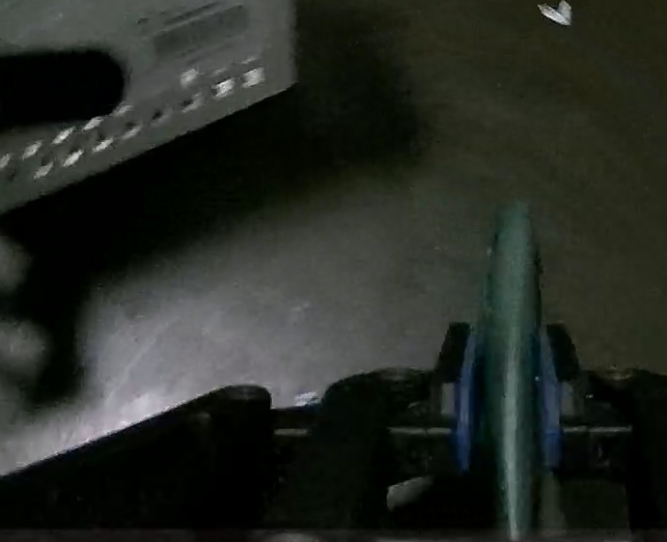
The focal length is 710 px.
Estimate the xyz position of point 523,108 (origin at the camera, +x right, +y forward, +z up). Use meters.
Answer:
(0.062, 0.225, 0.053)

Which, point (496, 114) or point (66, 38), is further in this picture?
point (496, 114)

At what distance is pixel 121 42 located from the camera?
17.7cm

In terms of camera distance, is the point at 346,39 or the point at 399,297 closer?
the point at 399,297

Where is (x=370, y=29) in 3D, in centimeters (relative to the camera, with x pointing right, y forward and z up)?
(1.1, 24.2, 8.4)

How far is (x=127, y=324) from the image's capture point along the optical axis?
0.19m

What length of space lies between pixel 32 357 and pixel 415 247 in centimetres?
11.4

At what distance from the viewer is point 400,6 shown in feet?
0.81

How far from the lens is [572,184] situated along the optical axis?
21.1 cm

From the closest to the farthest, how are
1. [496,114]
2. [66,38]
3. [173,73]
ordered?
[66,38] → [173,73] → [496,114]

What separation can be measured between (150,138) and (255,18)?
4.8cm

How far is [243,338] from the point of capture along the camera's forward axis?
0.19 meters

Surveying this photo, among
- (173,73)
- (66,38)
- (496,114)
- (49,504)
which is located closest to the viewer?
(49,504)

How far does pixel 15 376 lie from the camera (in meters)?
0.18

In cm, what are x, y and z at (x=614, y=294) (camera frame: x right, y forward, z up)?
(7.9, 19.4, -0.8)

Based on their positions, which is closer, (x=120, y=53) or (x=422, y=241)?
(x=120, y=53)

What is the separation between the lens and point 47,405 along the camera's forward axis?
0.595 ft

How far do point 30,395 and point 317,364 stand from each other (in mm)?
80

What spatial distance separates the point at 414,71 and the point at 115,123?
0.10 m

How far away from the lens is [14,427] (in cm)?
17.8

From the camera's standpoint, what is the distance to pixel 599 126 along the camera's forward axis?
22.1 cm

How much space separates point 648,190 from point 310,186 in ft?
0.35
